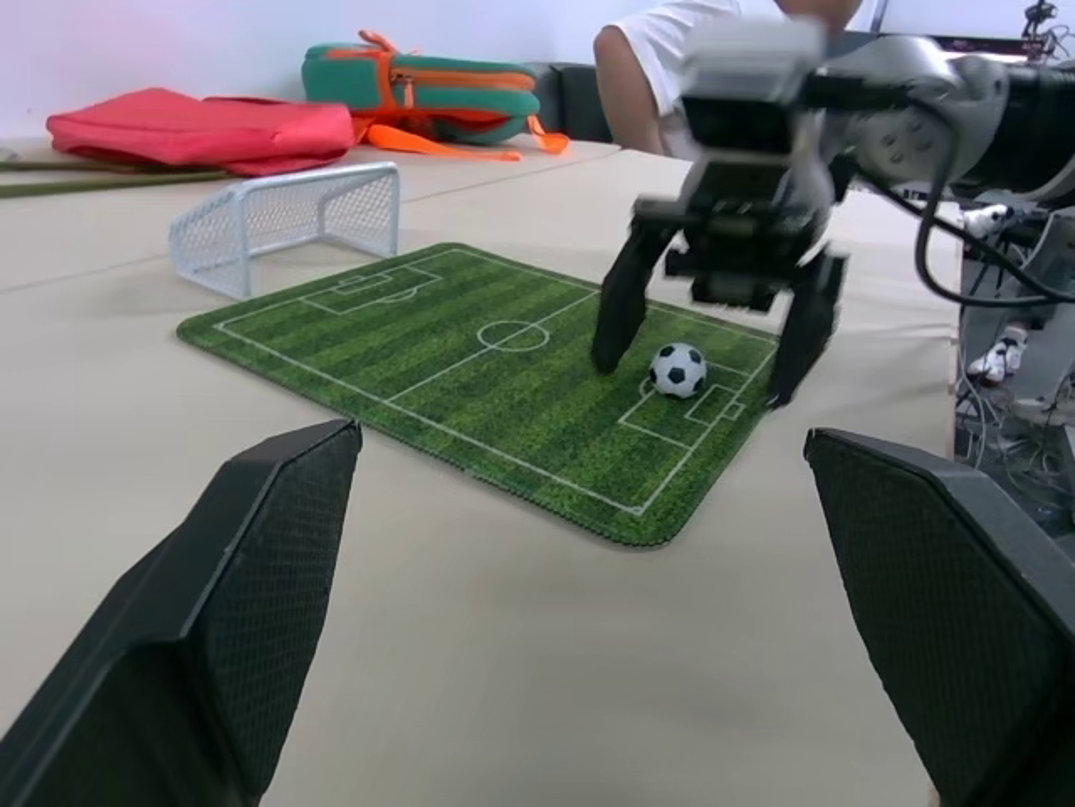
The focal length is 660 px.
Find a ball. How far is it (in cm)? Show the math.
Position in the image: (677, 369)
Edge pixels: (653, 364), (705, 377)
Apparent size = √((705 − 653)² + (377 − 364)²) = 54 px
True size ≈ 2.2 cm
Depth = focal length × true size / apparent size = 660 × 2.2 / 54 = 26.9 cm
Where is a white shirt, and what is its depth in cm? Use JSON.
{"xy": [655, 32], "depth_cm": 101.5}
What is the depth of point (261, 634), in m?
0.066
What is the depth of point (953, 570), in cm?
6.8
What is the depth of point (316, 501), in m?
0.082
